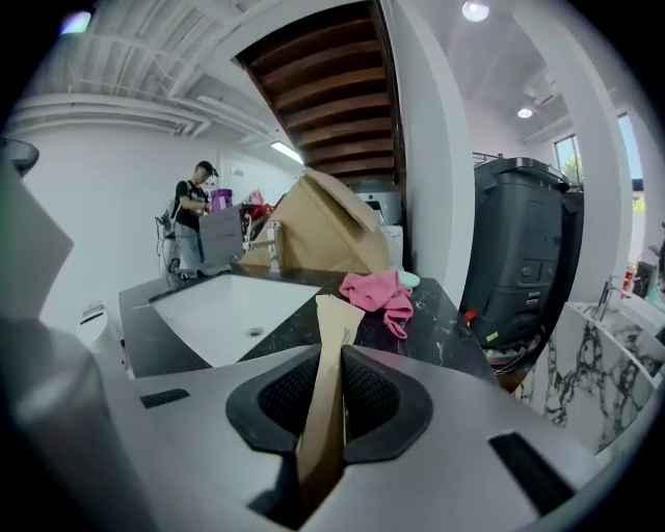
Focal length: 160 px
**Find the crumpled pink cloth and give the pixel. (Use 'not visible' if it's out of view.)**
(380,291)

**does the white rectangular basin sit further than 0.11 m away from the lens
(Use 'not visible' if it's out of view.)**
Yes.

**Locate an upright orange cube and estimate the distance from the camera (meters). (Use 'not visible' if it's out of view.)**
not visible

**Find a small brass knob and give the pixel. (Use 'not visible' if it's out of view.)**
not visible

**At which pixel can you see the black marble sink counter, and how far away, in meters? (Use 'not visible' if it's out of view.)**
(436,321), 0.22 m

